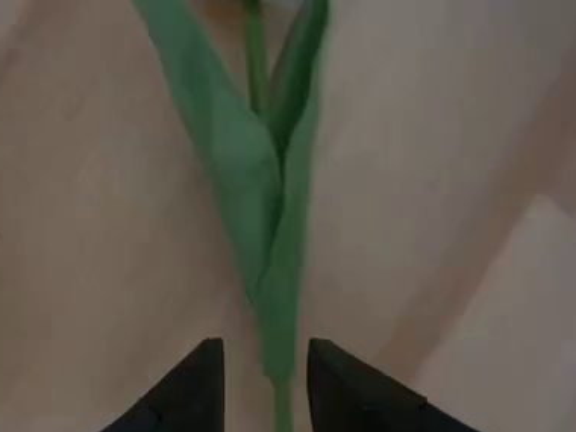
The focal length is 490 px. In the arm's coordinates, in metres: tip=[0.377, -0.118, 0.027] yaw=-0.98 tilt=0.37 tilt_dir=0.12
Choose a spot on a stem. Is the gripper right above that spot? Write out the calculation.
Stem: at (278, 417)
Spot straight below the gripper: (249, 347)
Gap right in the picture ≈ 0.008 m
Gap up in the picture ≈ -0.020 m
Picture right, in the arm's axes = (cos(yaw), sin(yaw)) = (cos(-0.98), sin(-0.98)) = (0.557, -0.830)
Picture up, in the arm's axes = (-sin(yaw), cos(yaw)) = (0.830, 0.557)
Move = gap right × picture right + gap up × picture up = 0.008 × (0.557, -0.830) + (-0.020) × (0.830, 0.557) = (-0.012, -0.018) m
New position = tip + move = (0.377, -0.118) + (-0.012, -0.018) = (0.365, -0.136) m
Length of the move = √((-0.012)² + (-0.018)²) = 0.022 m
Lined up (within 0.02 m)? 0.022 ≥ 0.02, so no
